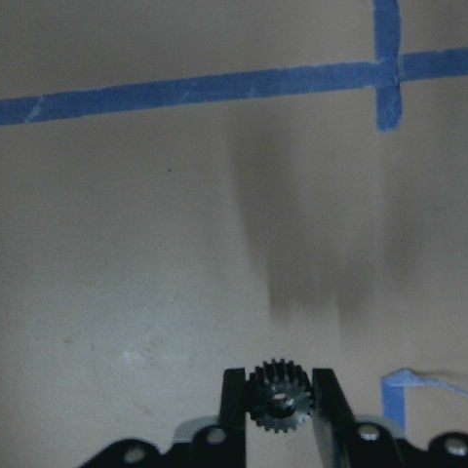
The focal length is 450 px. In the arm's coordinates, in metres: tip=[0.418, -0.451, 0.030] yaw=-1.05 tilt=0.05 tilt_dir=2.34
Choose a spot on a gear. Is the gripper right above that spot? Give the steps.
Gear: pixel (281, 397)
Spot straight below the gripper: (279, 397)
Offset right in the image ≈ 0.001 m
Offset up in the image ≈ 0.004 m
Image right, in the arm's axes = (cos(yaw), sin(yaw)) = (cos(-1.05), sin(-1.05)) = (0.498, -0.867)
Image up, in the arm's axes = (-sin(yaw), cos(yaw)) = (0.867, 0.498)
Move = offset right * image right + offset up * image up = 0.001 * (0.498, -0.867) + 0.004 * (0.867, 0.498) = (0.004, 0.001) m
Goal = tip + move = (0.418, -0.451) + (0.004, 0.001) = (0.422, -0.450) m
Length of the move = sqrt(0.004^2 + 0.001^2) = 0.004 m
Lined up (within 0.02 m)? 0.004 < 0.02, so yes
